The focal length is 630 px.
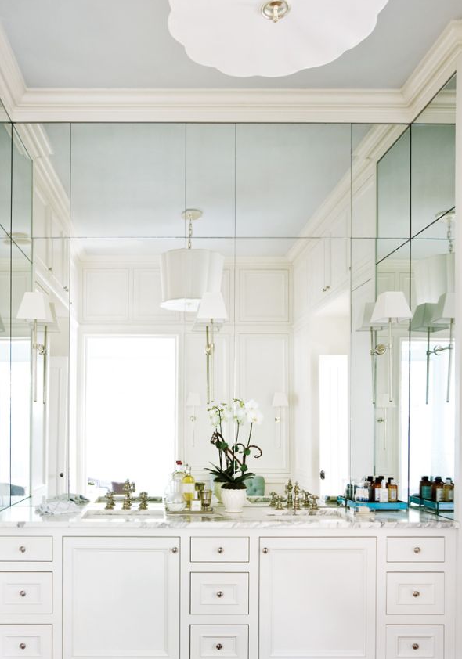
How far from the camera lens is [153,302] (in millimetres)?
3439

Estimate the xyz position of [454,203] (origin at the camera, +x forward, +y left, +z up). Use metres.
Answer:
(3.09, -1.09, 0.61)

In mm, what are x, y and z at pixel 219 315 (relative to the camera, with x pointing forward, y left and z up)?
(3434, 62, 73)

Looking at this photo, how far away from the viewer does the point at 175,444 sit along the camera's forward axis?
11.0 ft

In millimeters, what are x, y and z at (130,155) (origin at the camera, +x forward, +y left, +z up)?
(3523, 555, 958)

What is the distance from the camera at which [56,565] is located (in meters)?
2.92

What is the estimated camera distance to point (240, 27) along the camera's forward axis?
187 cm

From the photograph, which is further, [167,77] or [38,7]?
[167,77]

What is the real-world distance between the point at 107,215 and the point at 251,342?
1051 millimetres

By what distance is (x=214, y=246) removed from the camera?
11.5 ft

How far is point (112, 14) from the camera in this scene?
2841 millimetres

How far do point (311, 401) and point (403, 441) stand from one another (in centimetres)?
54

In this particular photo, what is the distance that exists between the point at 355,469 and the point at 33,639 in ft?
6.00

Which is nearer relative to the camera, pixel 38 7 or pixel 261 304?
pixel 38 7

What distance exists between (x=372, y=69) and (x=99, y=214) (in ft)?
5.28

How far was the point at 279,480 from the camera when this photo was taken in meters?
3.36

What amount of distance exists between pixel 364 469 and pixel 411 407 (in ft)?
1.43

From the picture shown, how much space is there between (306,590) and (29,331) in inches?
76.6

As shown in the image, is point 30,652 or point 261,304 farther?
point 261,304

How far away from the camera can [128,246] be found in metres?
3.46

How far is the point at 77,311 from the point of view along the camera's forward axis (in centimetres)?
343
